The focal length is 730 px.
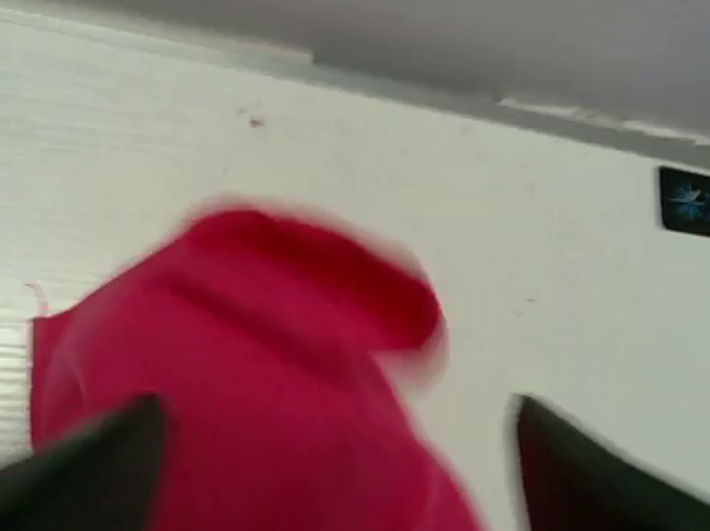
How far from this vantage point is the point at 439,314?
0.311m

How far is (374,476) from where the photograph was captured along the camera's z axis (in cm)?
27.7

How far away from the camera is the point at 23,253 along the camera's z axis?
25.4cm

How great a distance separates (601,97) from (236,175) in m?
0.179

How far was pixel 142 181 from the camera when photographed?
27.6cm

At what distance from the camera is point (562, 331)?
0.335 m

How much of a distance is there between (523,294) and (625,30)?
0.382 feet

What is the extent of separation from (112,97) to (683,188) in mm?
286

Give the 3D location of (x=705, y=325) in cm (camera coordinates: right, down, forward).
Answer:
(18.2, 3.1, 37.1)

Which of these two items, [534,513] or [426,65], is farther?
[426,65]

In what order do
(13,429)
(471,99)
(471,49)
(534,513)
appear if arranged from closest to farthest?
(534,513)
(13,429)
(471,49)
(471,99)

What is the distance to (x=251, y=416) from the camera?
0.259m

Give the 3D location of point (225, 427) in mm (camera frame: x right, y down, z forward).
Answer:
(-45, 58, 254)

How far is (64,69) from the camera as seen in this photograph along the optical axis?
275 millimetres

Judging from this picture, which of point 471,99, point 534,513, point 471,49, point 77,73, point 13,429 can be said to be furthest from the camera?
point 471,99

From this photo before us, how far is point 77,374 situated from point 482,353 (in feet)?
0.545

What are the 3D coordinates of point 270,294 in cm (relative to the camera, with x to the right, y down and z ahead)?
(-3.3, 1.2, 28.3)

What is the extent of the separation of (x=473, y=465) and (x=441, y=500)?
0.073 ft

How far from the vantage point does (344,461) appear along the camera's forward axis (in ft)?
0.892

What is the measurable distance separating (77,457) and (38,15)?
223 millimetres

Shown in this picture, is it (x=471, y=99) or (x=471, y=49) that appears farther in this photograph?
(x=471, y=99)

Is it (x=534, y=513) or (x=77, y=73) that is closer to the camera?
(x=534, y=513)

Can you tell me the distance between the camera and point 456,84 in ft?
1.108
